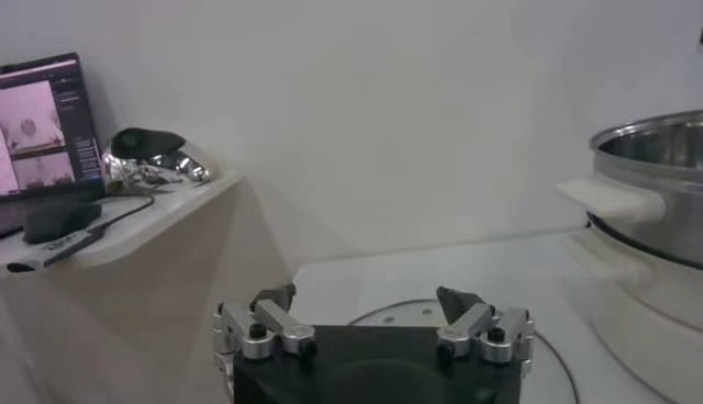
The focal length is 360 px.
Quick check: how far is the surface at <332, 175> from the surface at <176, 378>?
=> It comes to 64.5cm.
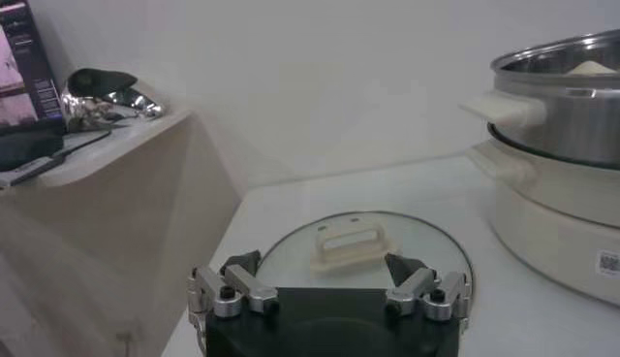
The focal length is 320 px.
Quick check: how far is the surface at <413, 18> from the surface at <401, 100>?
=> It comes to 14.7cm.
